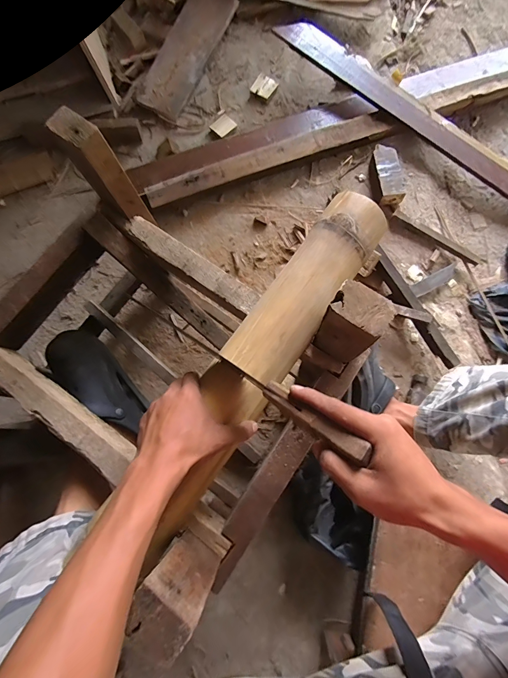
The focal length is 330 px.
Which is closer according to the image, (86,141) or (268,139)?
(86,141)

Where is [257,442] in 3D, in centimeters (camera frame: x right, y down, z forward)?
(0.8, 22.0, 70.5)

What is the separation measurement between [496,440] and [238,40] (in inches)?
46.91

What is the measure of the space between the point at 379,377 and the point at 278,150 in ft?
1.981

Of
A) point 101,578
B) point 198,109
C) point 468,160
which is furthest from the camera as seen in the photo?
point 198,109

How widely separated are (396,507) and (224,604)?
0.545 metres

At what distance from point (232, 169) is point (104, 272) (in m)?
0.405

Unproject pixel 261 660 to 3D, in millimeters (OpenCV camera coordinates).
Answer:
(15, 582, 600)

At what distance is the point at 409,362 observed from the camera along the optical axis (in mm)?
725

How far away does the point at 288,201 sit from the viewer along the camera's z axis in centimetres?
83.6

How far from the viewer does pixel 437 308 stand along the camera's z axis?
0.757 meters

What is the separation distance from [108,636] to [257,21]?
4.441 feet

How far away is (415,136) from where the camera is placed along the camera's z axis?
81.8cm

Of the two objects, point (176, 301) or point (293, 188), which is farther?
point (293, 188)

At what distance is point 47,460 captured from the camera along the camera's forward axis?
2.060 ft

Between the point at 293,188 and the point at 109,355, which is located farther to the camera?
the point at 293,188

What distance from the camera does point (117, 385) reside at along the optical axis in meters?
0.584

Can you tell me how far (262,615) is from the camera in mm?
624

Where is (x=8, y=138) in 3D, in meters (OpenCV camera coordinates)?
(-0.672, -0.552, 0.929)

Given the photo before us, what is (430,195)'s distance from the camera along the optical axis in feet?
2.667

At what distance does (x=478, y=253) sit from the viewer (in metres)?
0.801

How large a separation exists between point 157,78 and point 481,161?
2.840 ft

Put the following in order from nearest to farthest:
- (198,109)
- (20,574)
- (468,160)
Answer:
(20,574) < (468,160) < (198,109)
